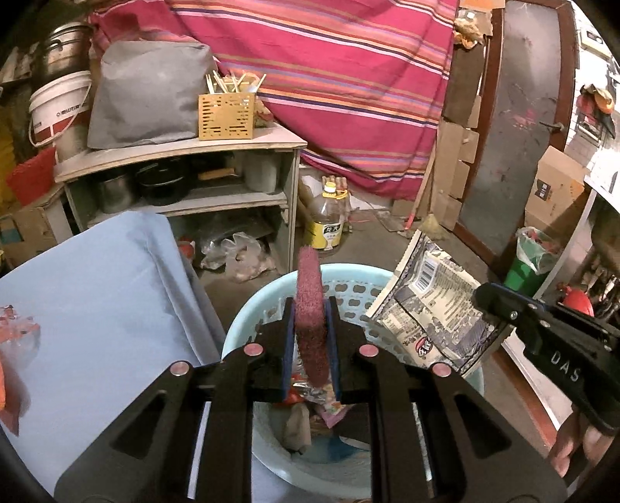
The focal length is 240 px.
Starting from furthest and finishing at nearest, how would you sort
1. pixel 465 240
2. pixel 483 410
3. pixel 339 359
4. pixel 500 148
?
pixel 465 240 → pixel 500 148 → pixel 339 359 → pixel 483 410

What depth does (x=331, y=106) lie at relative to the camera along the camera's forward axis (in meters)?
0.890

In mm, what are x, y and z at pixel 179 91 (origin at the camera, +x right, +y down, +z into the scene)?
(-353, -422, 473)

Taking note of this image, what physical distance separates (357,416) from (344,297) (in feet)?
0.579

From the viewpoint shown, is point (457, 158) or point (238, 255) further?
point (457, 158)

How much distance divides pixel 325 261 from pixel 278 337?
3.229 ft

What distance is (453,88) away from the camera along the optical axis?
102.8cm

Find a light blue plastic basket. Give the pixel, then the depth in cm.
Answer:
(240, 328), 19.0 cm

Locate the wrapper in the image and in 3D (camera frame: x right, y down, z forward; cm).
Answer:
(429,309), at (9.2, 4.8, 16.3)

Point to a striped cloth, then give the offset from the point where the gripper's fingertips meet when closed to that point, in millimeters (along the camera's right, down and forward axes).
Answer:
(329,77), offset (81, -733, 674)

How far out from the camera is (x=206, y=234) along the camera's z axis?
0.849 m

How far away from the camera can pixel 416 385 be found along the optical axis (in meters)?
0.060

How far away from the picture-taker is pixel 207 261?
2.773 feet

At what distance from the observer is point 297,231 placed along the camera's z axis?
116.7 cm

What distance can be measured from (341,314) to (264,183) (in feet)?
1.750

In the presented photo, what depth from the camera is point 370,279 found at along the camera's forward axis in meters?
0.280

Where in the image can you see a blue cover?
(97, 290)

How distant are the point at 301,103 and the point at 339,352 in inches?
38.81

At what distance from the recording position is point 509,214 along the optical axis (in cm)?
101.8

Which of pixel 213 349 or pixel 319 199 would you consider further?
pixel 319 199

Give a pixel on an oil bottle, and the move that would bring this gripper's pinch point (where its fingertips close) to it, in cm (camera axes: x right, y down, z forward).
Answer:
[327,220], offset (7.3, -14.6, 86.8)

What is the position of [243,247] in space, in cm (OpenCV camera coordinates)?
(-24.4, 0.2, 85.4)
